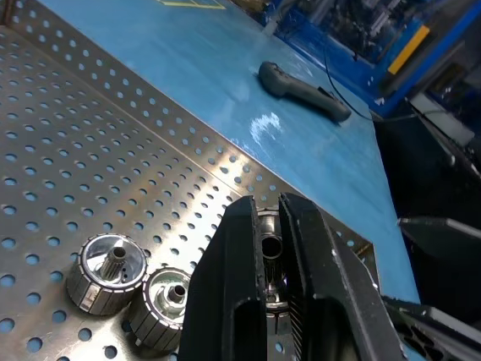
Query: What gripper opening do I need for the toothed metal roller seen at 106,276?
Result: Somewhere near 0.03 m.
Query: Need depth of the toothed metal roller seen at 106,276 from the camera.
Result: The toothed metal roller seen at 106,276 sits about 0.16 m away.
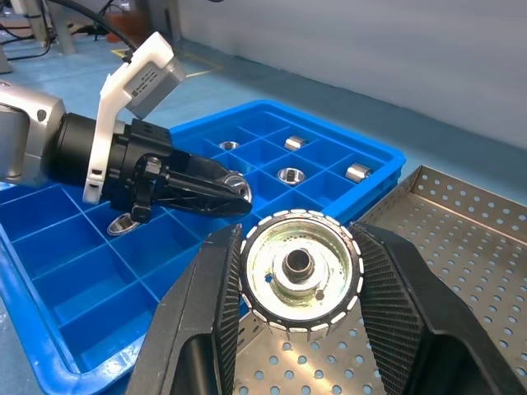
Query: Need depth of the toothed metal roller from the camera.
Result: The toothed metal roller sits about 0.08 m away.
